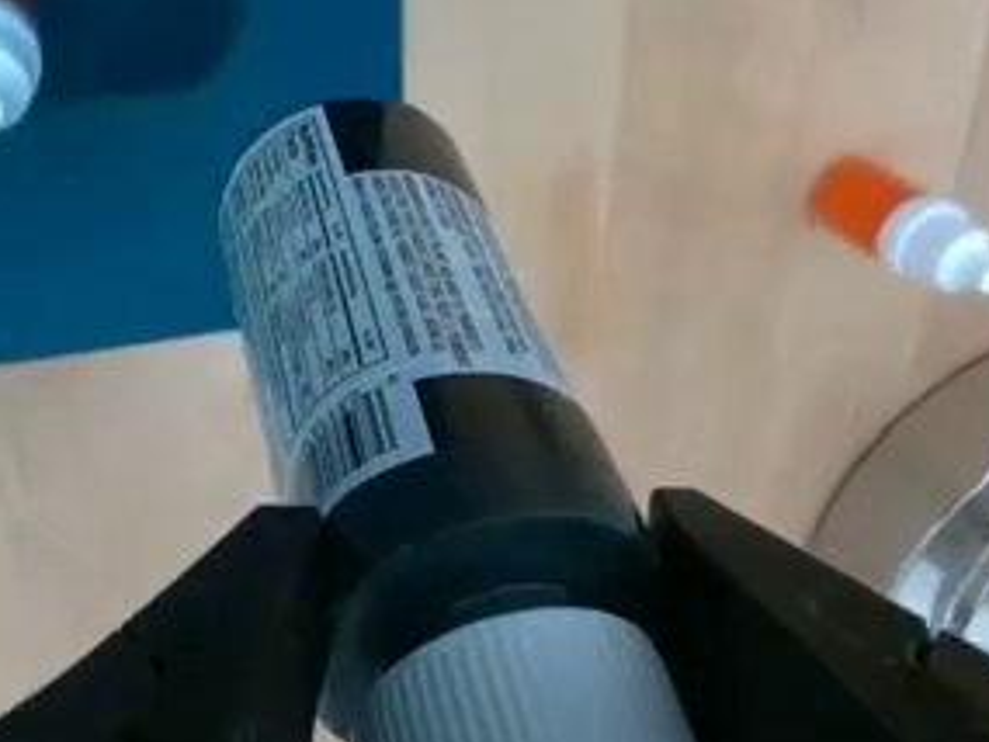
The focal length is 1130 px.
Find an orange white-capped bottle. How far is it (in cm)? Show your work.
Position in the image: (907, 227)
Endpoints: (892, 271), (929, 197)
Size in the image = √((929 - 892)² + (271 - 197)²) = 83 px
Real size ≈ 1.8 cm
Distance = focal length · real size / size in the image = 1130 · 1.8 / 83 = 24.5 cm
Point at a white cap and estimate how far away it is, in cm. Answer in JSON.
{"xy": [522, 733], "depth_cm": 7.9}
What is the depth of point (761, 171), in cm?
25.9
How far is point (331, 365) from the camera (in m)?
0.11
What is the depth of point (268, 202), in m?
0.14
